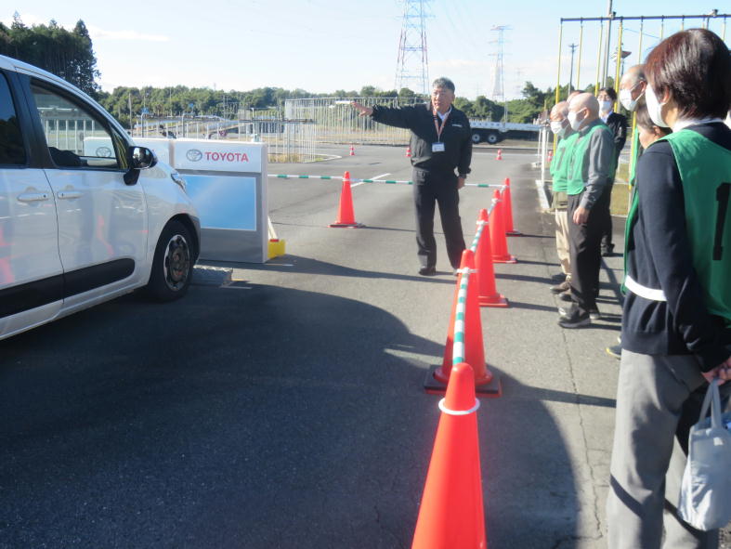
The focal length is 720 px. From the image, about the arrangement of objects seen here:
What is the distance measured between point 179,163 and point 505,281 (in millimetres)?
4225

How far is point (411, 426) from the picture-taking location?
4.25 meters

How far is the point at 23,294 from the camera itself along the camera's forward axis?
480 cm

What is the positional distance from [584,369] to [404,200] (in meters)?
11.6

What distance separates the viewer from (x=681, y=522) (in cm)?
250

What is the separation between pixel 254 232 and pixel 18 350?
3739 mm

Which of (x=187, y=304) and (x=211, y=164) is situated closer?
(x=187, y=304)

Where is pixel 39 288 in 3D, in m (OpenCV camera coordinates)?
(-2.26, 0.10, 4.95)

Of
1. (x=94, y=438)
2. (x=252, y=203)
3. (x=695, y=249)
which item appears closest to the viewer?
(x=695, y=249)

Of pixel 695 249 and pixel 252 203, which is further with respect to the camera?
pixel 252 203

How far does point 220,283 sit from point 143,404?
10.9ft

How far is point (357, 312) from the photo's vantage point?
6816mm

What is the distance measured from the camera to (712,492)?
2.21 m

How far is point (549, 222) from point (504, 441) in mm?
9642

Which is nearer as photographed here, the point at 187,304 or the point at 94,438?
the point at 94,438

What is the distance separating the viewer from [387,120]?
313 inches

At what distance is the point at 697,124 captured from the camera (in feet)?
7.55

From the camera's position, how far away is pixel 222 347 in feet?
18.5

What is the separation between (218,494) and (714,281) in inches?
94.6

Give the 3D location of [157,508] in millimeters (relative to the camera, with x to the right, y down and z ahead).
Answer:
(-964, 1085, 3318)

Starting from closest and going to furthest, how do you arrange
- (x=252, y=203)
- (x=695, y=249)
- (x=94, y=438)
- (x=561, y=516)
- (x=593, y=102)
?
(x=695, y=249) < (x=561, y=516) < (x=94, y=438) < (x=593, y=102) < (x=252, y=203)

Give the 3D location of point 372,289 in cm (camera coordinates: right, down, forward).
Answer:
(7, 16, 778)

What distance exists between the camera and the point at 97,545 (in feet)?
9.93
